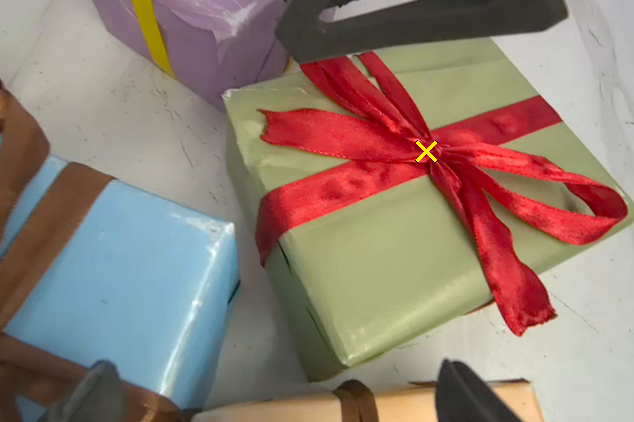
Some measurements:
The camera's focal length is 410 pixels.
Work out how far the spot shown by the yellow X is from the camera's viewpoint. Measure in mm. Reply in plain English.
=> Depth: 196 mm.
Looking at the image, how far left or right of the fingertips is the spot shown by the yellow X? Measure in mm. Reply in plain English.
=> It comes to 67 mm right.
